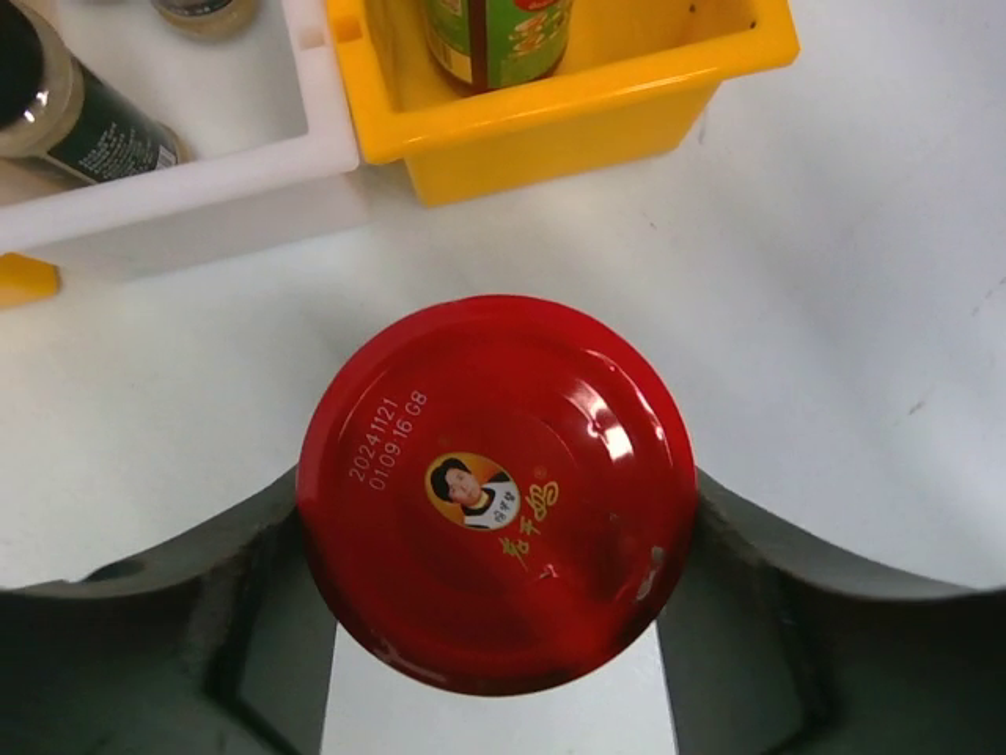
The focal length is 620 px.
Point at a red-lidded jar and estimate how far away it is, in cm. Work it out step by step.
Pixel: (497, 496)
Edges: (457, 303), (540, 689)
Apparent size = √((540 − 457)² + (689 − 303)²) = 395 px
Physical size ≈ 6.4 cm
Depth = focal length × physical size / apparent size = 620 × 6.4 / 395 = 10.0 cm
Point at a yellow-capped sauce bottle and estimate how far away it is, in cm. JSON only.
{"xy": [491, 43], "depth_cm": 19.2}
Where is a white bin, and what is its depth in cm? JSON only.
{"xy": [257, 101], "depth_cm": 23.2}
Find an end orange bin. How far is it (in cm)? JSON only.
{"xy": [645, 63], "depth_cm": 16.0}
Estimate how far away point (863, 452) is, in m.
0.236
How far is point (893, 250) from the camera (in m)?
0.239
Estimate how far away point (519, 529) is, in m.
0.098
